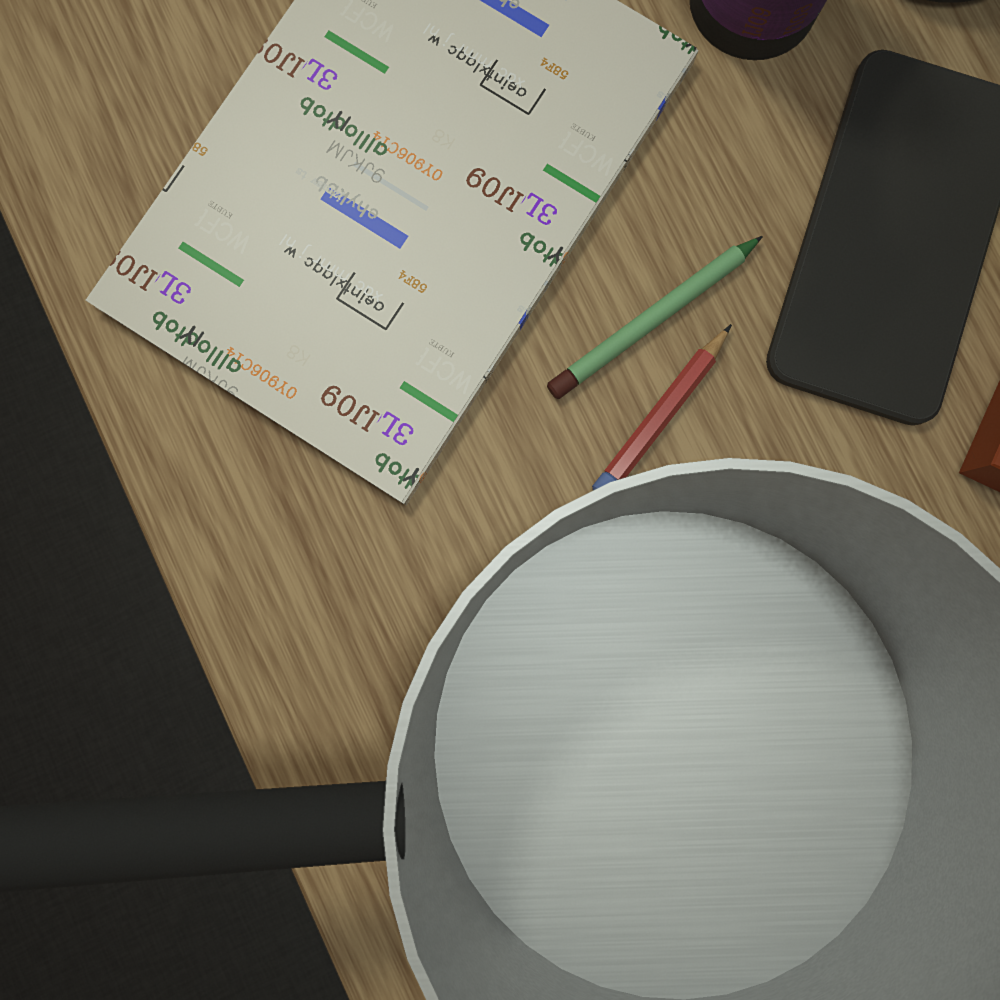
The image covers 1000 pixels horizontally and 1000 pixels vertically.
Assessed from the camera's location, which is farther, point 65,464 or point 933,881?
point 65,464

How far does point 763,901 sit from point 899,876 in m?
0.051

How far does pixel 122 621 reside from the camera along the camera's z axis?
1.104 meters

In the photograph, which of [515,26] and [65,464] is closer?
[515,26]

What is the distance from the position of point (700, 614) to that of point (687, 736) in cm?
4.8

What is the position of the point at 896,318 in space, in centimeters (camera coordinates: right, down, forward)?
(16.1, -7.4, 37.6)

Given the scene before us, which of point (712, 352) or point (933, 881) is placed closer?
point (933, 881)

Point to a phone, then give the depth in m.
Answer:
(894, 241), 0.379 m

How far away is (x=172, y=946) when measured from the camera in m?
1.069

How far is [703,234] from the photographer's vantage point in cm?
38.8

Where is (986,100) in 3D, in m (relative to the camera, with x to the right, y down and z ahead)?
(0.202, -0.166, 0.385)

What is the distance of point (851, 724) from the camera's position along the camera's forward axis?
365mm

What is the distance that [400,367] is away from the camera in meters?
0.372

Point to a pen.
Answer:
[650, 318]

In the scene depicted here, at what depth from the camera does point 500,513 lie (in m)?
0.377

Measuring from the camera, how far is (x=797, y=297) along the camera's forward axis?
0.377 meters

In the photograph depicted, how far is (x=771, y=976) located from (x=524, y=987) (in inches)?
4.09

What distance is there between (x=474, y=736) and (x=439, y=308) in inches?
6.75

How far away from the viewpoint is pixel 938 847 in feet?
1.094
